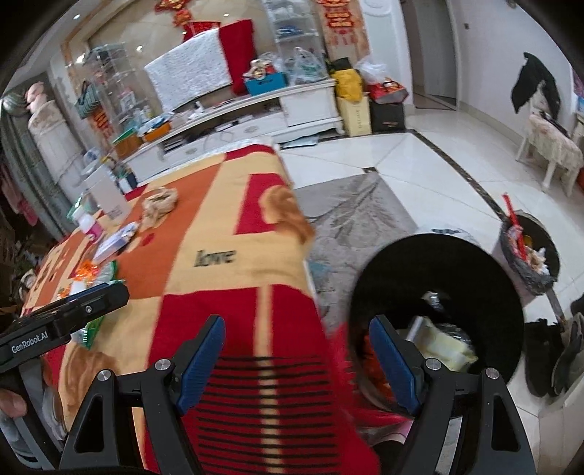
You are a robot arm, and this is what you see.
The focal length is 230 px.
Question: is the spot at pixel 349,328 behind the spot at pixel 160,298 depth-wise
Answer: no

Question: Say the depth of the black bin at pixel 438,311.
Answer: The camera is separated from the black bin at pixel 438,311 by 28.2cm.

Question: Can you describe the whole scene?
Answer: It's an indoor room with a pale tiled floor and a long table covered in a red, orange and cream cloth, with various items at its far end. A large dark round container holding some litter stands to the right of the table, and a cluttered white counter runs along the back. Dark gripper parts show along the bottom and left edges.

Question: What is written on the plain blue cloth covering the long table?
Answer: The cloth isn't plain blue; it's patterned in red, orange and cream, with the word "love" on it.

Question: depth from camera for the floor tiles at pixel 420,164
Answer: From the lens, the floor tiles at pixel 420,164 are about 112.9cm away.

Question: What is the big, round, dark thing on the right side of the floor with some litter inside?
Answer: It looks like a black bin or tub, seen from above.

Question: Okay, the spot at pixel 395,156 versus the spot at pixel 238,316: which one's closer to the camera?
Answer: Of the spot at pixel 395,156 and the spot at pixel 238,316, the one in front from the camera's view is the spot at pixel 238,316.

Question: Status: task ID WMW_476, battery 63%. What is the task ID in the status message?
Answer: The task ID is WMW_476.

